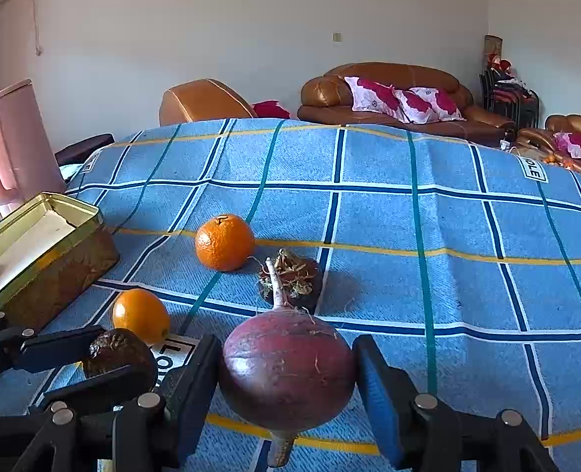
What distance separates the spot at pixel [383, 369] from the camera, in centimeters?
8.8
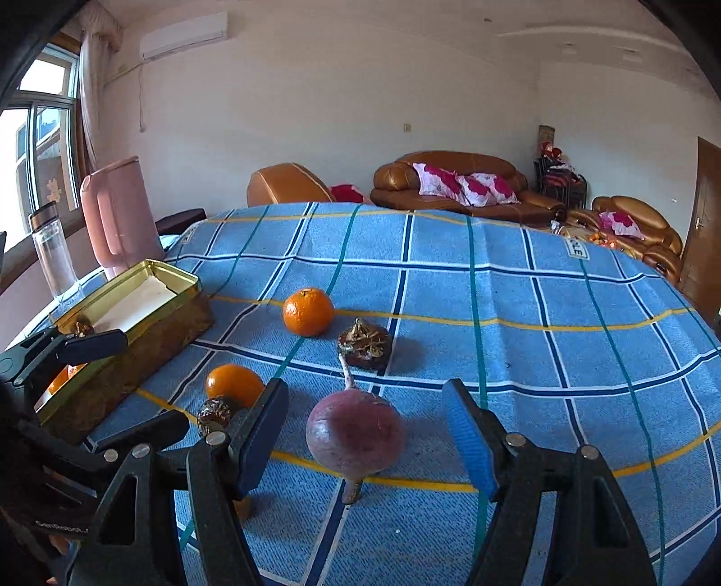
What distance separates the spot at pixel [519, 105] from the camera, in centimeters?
256.3
